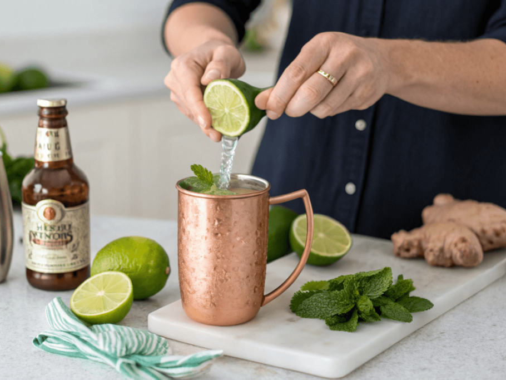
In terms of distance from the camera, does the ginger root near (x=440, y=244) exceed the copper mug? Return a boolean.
True
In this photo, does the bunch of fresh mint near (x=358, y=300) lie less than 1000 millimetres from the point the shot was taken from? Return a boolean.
True
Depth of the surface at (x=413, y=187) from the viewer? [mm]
Close to 1200 millimetres.
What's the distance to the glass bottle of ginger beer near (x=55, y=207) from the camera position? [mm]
Its depth is about 869 millimetres.
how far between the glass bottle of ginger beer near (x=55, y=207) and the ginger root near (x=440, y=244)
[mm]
Roughly 394 millimetres in a straight line.
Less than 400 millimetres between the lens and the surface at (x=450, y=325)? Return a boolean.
False
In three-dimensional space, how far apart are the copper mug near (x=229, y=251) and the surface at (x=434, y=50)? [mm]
357 millimetres
